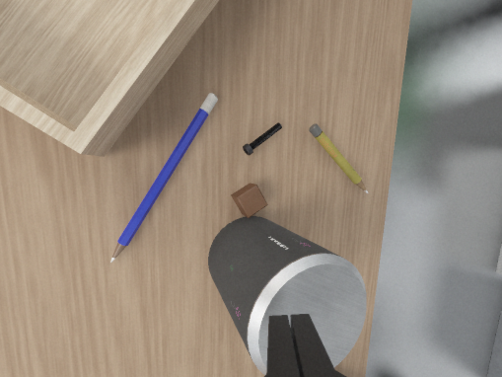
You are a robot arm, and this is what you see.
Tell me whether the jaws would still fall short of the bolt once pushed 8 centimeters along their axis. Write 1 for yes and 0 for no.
1
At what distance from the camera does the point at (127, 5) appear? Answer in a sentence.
The point at (127, 5) appears at a camera distance of 16.5 centimeters.
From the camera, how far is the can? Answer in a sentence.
The camera's distance to the can comes out to 12.1 centimeters.
